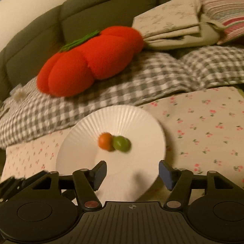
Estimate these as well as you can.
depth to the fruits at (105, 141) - 26 centimetres
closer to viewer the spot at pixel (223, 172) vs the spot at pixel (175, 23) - the spot at pixel (223, 172)
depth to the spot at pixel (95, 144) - 29 centimetres
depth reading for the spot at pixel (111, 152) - 27 centimetres
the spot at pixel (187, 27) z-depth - 34 centimetres
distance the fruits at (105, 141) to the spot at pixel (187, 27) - 42 centimetres
